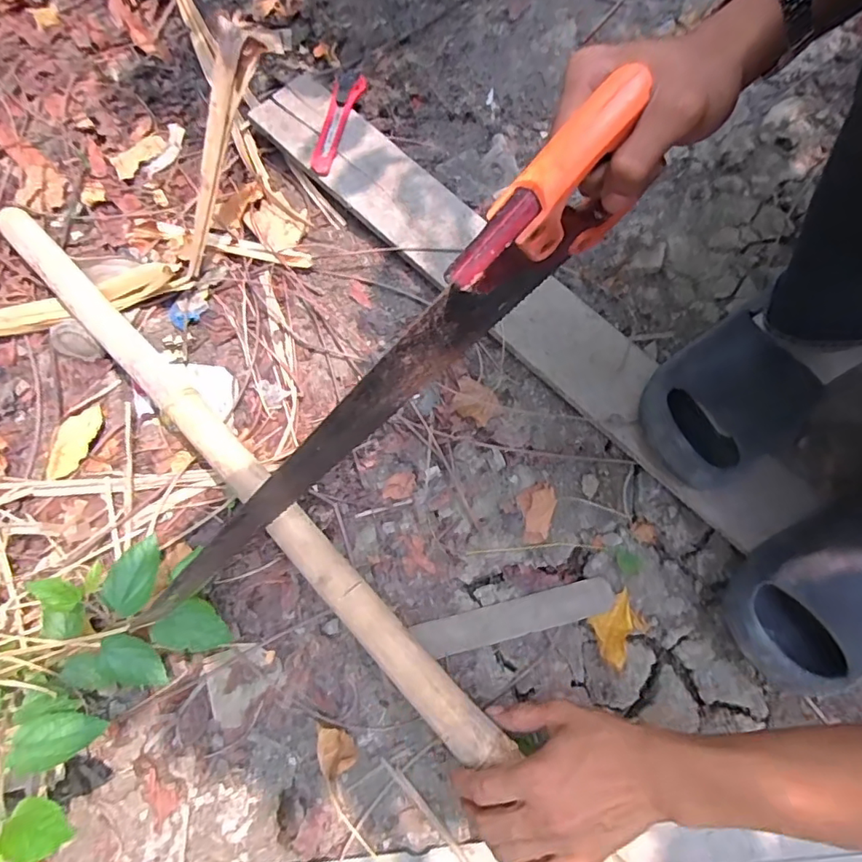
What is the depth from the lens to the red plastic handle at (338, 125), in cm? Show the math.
Edges: (360, 74), (315, 173)
Actual size parallel to the image plane ≈ 12.8 cm
Size in the image = √((360 − 315)² + (173 − 74)²) = 109 px
Focal length ≈ 540 px
Depth = focal length × actual size ÷ size in the image = 540 × 12.8 ÷ 109 = 63.4 cm
